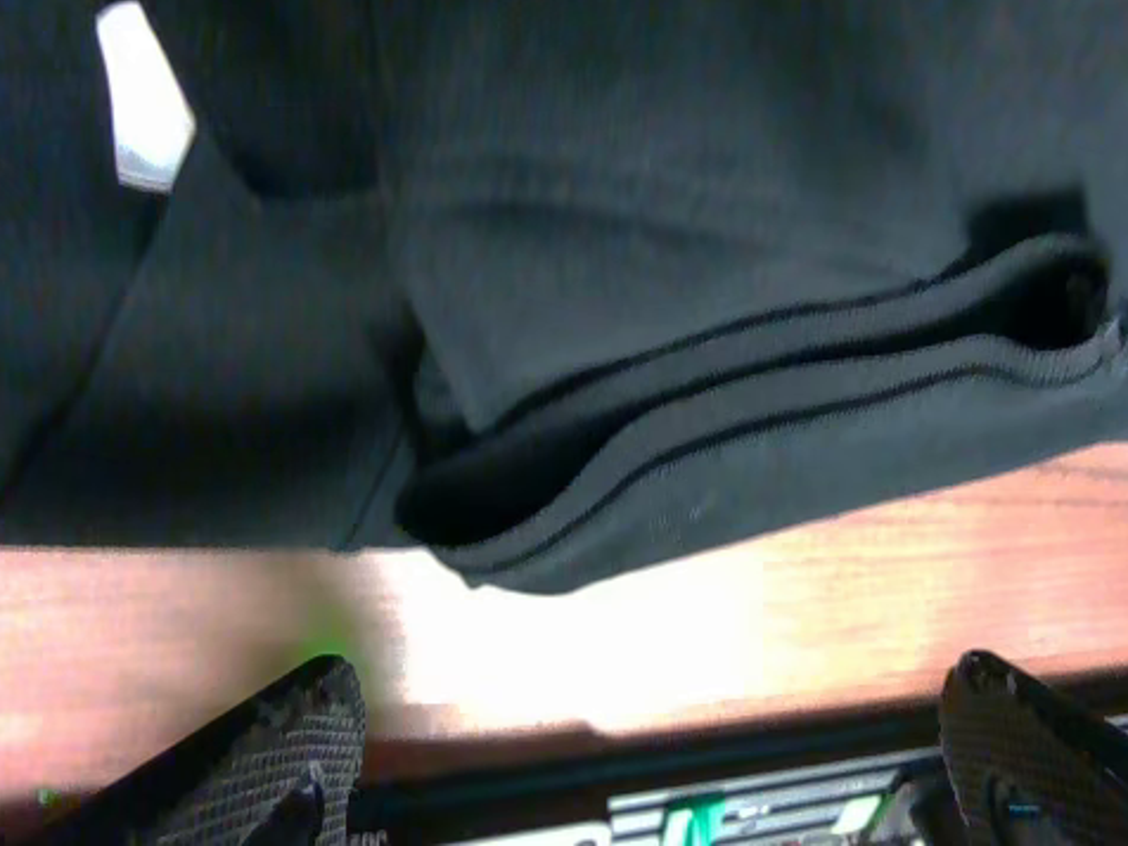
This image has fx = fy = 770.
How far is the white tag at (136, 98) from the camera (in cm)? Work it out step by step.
Physical size: about 1.2 cm
Edges: (110, 102), (181, 92)
Size in the image = sqrt((181 - 110)^2 + (102 - 92)^2) = 72 px
Distance from the camera = focal length * physical size / size in the image = 770 * 1.2 / 72 = 12.8 cm
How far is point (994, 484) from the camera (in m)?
0.253
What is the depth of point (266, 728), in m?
0.072
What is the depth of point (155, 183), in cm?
14.0
